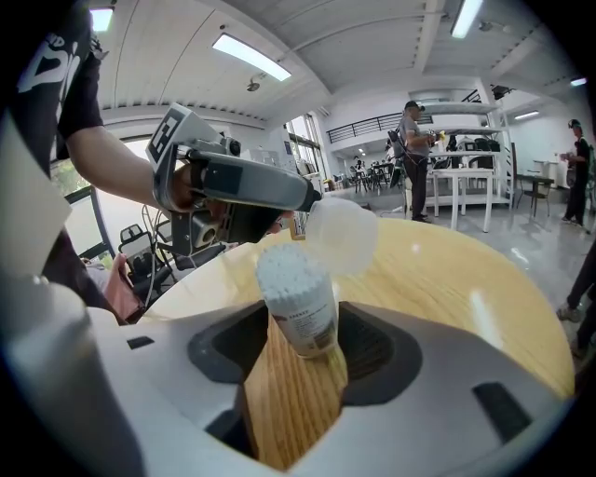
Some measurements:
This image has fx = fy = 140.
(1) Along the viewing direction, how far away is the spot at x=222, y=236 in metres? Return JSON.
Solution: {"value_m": 0.159}
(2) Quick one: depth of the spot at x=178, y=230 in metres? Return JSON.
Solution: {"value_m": 0.116}
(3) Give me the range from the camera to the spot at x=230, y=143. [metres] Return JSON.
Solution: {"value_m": 0.137}
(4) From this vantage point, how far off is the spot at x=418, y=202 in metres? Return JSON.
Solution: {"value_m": 1.584}
